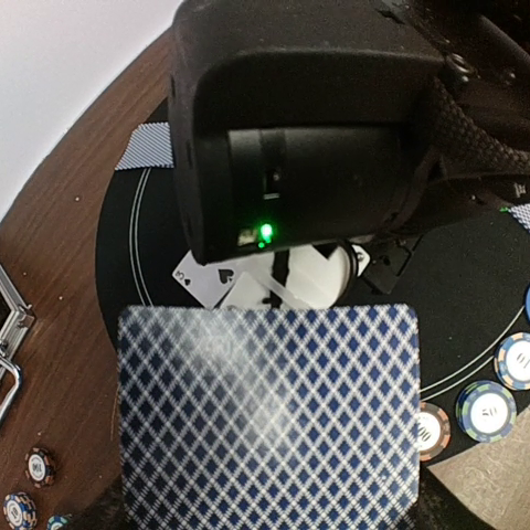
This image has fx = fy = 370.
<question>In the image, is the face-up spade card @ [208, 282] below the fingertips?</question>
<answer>No.</answer>
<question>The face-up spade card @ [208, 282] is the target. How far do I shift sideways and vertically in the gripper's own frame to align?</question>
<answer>Move 5.6 cm to the left and 4.2 cm down.</answer>
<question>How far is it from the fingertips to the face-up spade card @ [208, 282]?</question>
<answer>My estimate: 22.1 cm.</answer>
